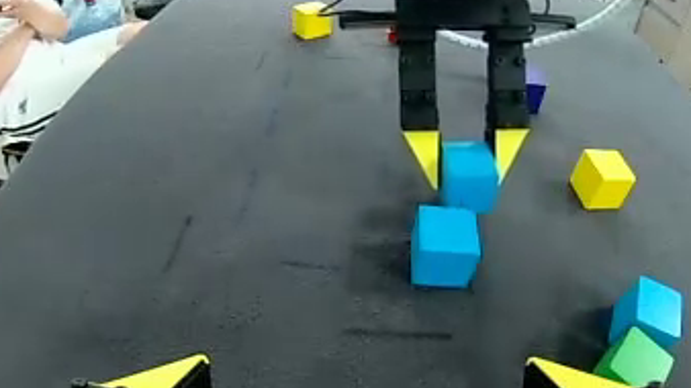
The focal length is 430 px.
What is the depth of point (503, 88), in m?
0.229
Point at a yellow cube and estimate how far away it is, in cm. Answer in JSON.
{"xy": [602, 178], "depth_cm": 24.7}
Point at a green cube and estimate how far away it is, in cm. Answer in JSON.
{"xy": [634, 360], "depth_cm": 16.1}
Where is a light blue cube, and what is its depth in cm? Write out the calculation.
Location: (471, 178)
Edges: (440, 177), (497, 177)
Size in pixels = 497 - 440 = 57 px
Physical size ≈ 3.2 cm
Distance from the camera = focal length * physical size / size in pixels = 430 * 3.2 / 57 = 24.1 cm
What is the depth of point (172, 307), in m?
0.203
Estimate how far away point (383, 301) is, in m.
0.215
